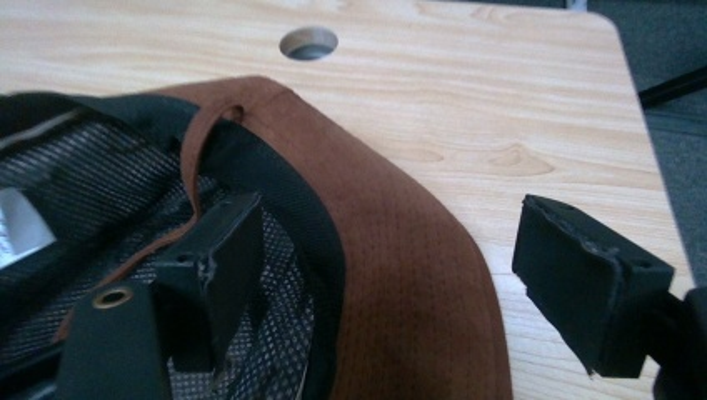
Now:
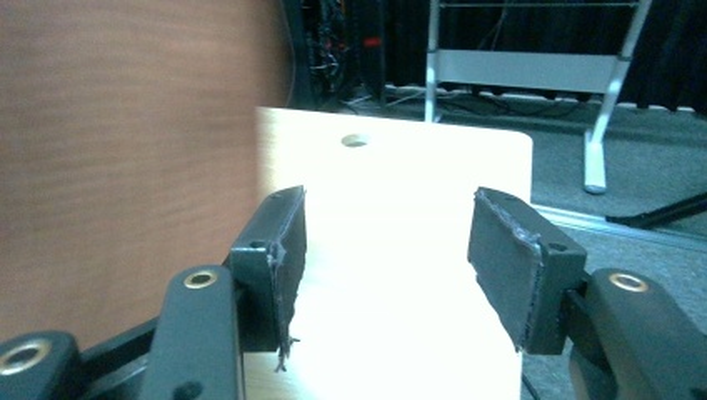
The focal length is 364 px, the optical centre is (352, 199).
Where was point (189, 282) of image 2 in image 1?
on the gripper
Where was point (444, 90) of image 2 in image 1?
out of view
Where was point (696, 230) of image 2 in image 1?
[683, 110]
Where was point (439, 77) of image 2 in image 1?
out of view
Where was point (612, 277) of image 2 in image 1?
on the gripper
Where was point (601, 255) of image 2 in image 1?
hidden
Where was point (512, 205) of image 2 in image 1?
on the gripper
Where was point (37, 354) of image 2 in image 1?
on the gripper
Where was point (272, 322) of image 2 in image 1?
on the gripper
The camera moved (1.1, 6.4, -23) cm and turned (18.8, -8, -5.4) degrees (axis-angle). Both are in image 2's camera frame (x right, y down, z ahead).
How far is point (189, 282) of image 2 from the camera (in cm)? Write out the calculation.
Same point in image 1: it moves with the camera, so can't triangulate
Estimated depth ≈ 6.5 cm
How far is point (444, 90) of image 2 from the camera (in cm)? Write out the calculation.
Same point in image 1: out of view, so can't triangulate
Estimated depth ≈ 220.5 cm
